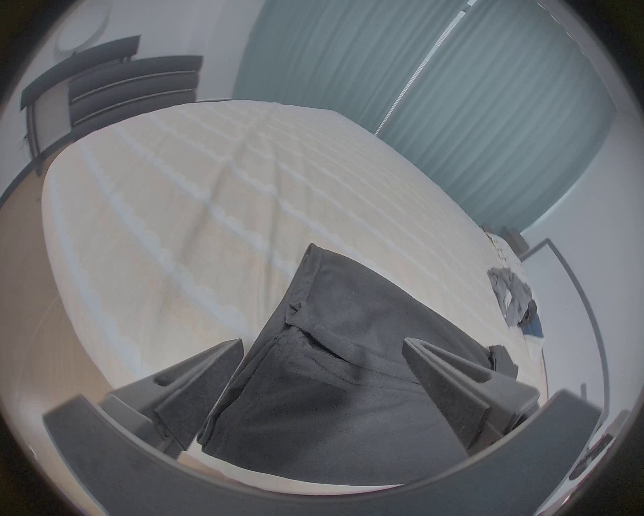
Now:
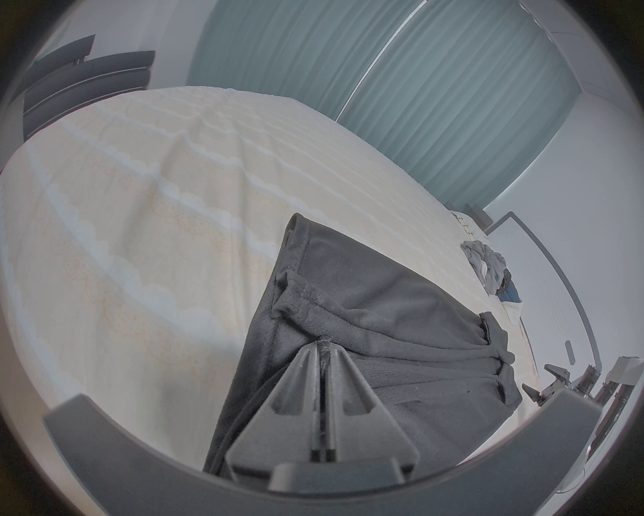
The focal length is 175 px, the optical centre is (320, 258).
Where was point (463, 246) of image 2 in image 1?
[490, 273]
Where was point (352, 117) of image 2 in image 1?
[392, 130]
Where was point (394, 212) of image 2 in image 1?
[416, 236]
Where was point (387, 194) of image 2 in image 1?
[413, 217]
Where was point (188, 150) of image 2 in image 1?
[233, 175]
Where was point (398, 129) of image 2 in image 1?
[437, 145]
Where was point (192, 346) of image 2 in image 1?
[224, 329]
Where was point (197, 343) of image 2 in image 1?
[227, 328]
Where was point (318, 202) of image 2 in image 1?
[338, 227]
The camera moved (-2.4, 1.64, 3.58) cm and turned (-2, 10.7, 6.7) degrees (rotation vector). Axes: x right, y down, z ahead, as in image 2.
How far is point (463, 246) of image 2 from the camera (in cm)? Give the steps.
Match in image 1: (490, 273)
Lens distortion: too large to triangulate
Estimated depth ≈ 58.2 cm
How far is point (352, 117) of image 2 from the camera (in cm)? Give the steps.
Match in image 1: (392, 130)
Lens distortion: too large to triangulate
Estimated depth ≈ 115.3 cm
